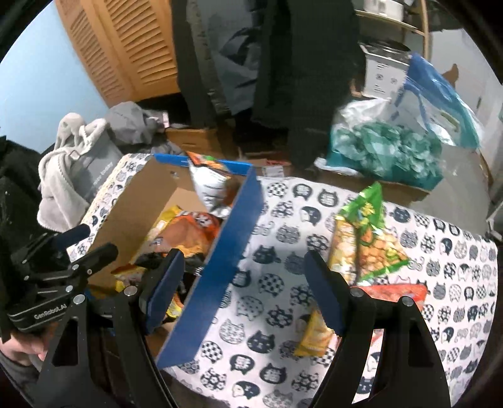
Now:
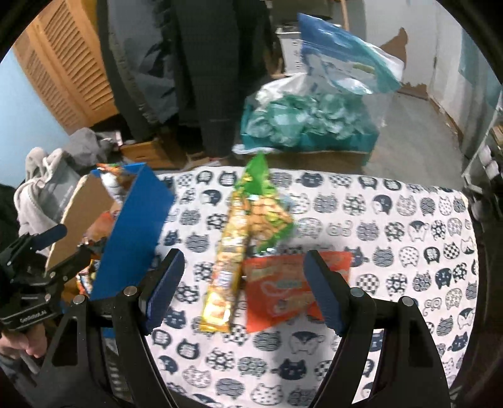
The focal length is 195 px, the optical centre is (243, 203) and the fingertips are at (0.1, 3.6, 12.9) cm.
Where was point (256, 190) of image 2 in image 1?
[376, 223]
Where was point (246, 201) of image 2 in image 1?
[370, 233]
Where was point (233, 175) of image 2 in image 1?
[333, 196]
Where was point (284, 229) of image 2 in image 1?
[395, 264]
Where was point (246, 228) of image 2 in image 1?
[353, 256]
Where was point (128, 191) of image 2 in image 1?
[236, 197]
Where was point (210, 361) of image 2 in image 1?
[296, 383]
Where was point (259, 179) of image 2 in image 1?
[378, 212]
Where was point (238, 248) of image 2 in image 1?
[346, 276]
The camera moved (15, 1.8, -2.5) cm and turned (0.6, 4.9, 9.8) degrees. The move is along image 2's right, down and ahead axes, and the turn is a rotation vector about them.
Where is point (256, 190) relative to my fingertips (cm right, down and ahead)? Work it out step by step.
Match in image 1: (376, 223)
Lens distortion: too large to triangulate
Depth by eye ≈ 26.5 cm
Right of the camera = (x - centre x) × depth / focal length = (256 - 243) × 26.5 / 195 = 1.8 cm
Down from the camera = (y - centre y) × depth / focal length = (190 - 203) × 26.5 / 195 = -1.8 cm
From the fingertips = (right, down, depth) - fingertips = (1.8, -1.8, 26.5) - (0.1, 3.6, 12.9) = (1.7, -5.4, 13.6) cm
Between the fingers? no
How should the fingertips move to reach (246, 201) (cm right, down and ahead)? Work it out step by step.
Match in image 1: (370, 233)
Lens distortion: too large to triangulate
Depth by eye ≈ 25.3 cm
Right of the camera = (x - centre x) × depth / focal length = (246 - 243) × 25.3 / 195 = 0.4 cm
Down from the camera = (y - centre y) × depth / focal length = (201 - 203) × 25.3 / 195 = -0.3 cm
From the fingertips = (right, down, depth) - fingertips = (0.4, -0.3, 25.3) - (0.1, 3.6, 12.9) = (0.3, -3.9, 12.4) cm
Between the fingers? no
